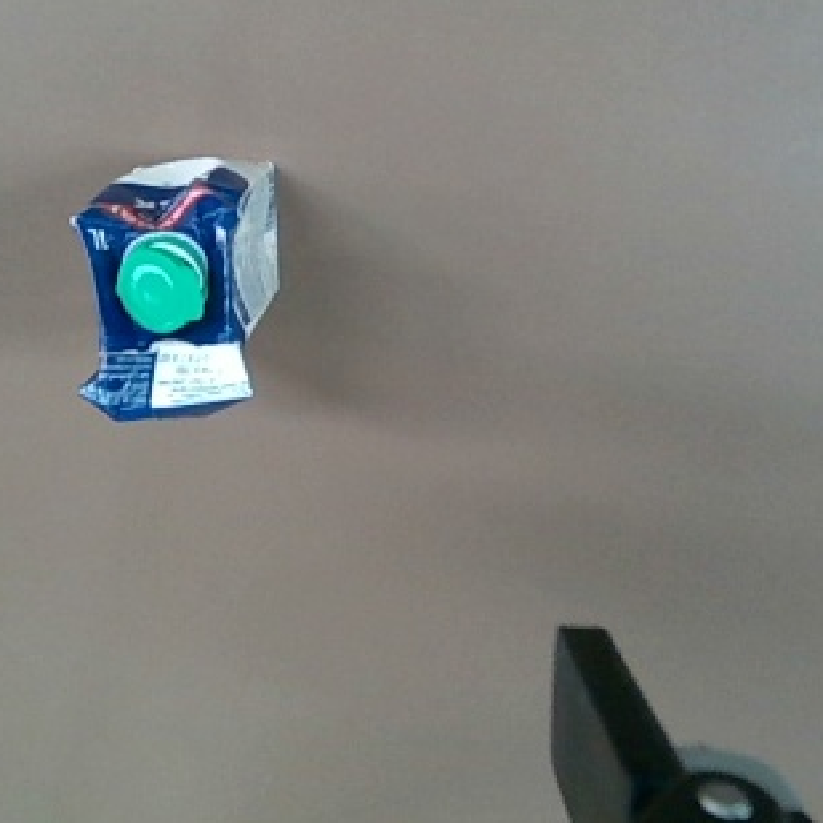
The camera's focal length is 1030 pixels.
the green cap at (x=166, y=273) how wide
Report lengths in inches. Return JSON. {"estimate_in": 1.3}
